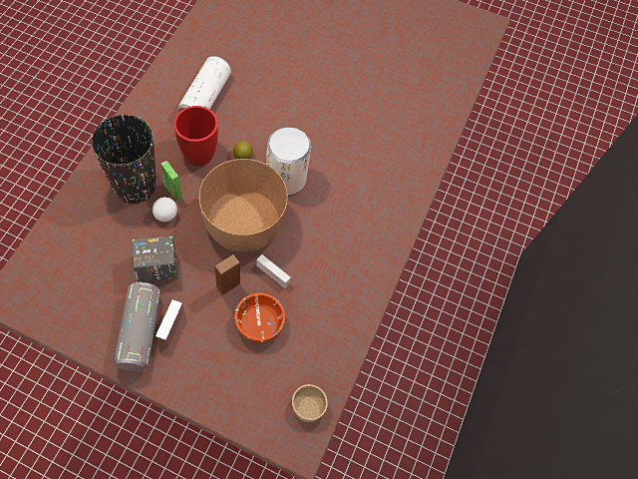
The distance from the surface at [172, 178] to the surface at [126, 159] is 12 centimeters.
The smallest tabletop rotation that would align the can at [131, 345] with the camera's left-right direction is 87°.
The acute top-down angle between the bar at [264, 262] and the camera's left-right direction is 39°.
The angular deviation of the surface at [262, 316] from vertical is 90°.
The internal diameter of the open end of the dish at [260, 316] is 7 centimeters.
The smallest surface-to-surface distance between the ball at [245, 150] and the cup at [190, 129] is 3 centimeters.
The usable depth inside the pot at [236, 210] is 8 centimeters.
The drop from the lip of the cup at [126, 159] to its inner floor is 14 centimeters.
